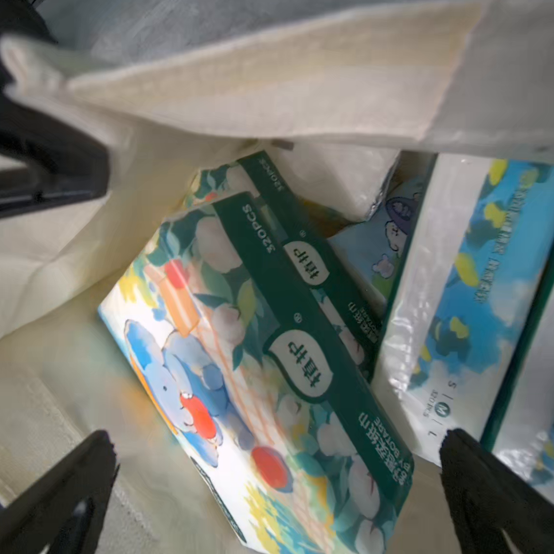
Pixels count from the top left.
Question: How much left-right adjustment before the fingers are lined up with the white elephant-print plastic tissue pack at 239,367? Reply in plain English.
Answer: From here, 0.5 inches left.

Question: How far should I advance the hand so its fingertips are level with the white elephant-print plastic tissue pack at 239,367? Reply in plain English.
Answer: Around 1.3 inches to go.

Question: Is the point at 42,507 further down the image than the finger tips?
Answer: Yes.

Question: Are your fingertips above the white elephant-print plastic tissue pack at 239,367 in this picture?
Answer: No.

